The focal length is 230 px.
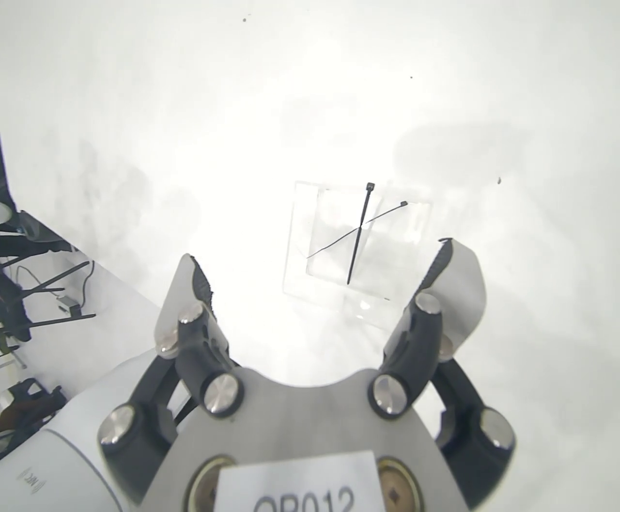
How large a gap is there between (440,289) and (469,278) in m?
0.012

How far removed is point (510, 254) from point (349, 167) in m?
0.132

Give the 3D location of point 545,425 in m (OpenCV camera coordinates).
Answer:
(0.172, 0.134, 0.161)

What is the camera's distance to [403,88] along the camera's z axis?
15.6 cm

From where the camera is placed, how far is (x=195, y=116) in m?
0.232

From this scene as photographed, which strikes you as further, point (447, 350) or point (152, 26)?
point (152, 26)

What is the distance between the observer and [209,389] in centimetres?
5.4

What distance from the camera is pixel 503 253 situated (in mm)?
154

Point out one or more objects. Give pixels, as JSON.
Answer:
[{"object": "clear plastic tray", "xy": [290, 242]}]

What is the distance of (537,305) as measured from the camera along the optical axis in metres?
0.152

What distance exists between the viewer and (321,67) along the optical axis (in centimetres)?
17.4

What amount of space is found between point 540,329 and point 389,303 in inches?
3.98

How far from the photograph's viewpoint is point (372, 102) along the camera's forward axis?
0.165 metres

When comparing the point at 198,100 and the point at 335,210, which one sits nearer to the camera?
the point at 335,210

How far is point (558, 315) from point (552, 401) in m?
0.066

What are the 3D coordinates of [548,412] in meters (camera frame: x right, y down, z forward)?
(0.172, 0.123, 0.159)

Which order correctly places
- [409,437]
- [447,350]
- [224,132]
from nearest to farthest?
[409,437] < [447,350] < [224,132]

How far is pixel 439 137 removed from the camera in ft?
0.505
